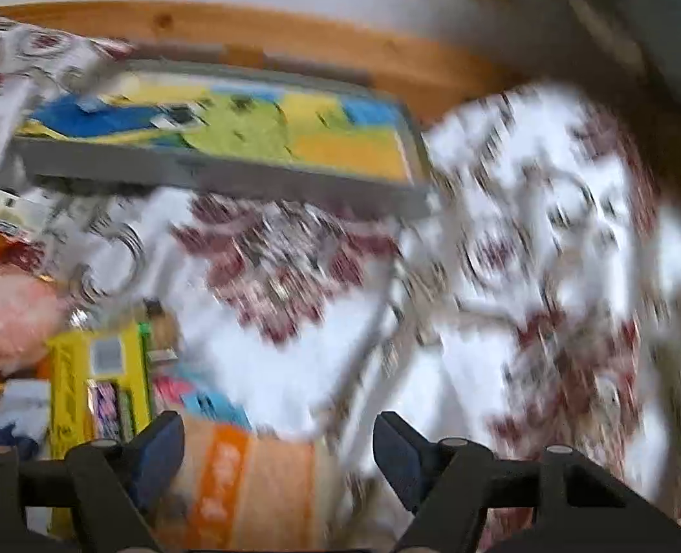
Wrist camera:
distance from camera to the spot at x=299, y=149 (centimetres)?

45.1 cm.

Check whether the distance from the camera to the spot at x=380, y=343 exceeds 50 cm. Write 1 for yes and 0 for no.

0

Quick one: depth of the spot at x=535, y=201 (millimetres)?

372 mm.

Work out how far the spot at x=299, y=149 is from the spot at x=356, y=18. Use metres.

0.280 m.

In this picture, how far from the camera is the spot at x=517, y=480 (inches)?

3.3 in.

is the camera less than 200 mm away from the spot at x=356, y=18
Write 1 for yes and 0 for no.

0

